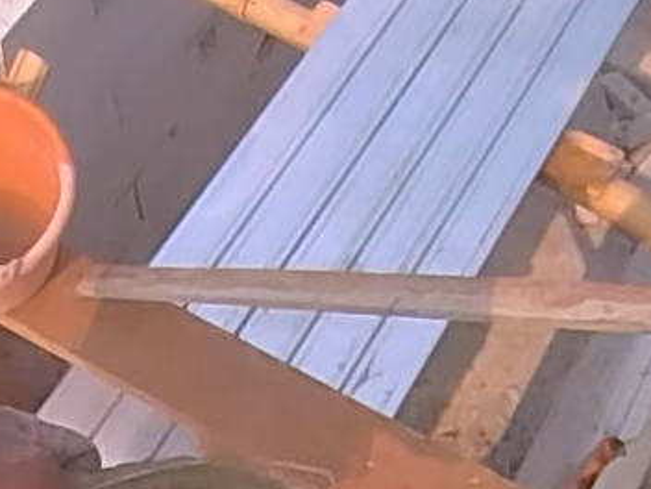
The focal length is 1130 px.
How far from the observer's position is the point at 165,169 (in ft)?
8.439

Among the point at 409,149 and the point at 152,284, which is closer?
the point at 152,284

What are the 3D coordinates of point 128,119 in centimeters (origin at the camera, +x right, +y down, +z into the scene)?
(-41.2, -26.1, 234.3)

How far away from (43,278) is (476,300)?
1.795ft

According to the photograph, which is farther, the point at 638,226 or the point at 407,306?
the point at 638,226

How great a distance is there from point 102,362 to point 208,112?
1452 millimetres

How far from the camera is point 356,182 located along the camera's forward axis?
164.5 centimetres

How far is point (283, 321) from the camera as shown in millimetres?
1438

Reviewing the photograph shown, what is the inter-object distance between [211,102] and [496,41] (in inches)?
41.15

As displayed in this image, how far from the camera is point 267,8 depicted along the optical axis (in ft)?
5.735

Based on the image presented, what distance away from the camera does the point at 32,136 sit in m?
1.218

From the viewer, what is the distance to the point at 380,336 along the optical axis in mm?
1428

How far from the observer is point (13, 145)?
122.5 cm

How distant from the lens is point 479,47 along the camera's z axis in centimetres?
169.4

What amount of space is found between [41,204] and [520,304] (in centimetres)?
63.0

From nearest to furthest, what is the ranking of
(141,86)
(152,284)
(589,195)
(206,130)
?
(152,284), (589,195), (141,86), (206,130)

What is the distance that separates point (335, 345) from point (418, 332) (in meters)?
0.107

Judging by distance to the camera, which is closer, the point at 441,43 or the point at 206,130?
the point at 441,43

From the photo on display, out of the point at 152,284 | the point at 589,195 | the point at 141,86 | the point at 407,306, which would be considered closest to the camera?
the point at 407,306

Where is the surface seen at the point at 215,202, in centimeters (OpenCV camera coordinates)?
(-16.4, -6.2, 167.5)

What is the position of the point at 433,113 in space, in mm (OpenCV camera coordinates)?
(159, -192, 1661)

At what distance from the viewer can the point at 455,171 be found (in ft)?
5.389

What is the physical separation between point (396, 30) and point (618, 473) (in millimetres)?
806
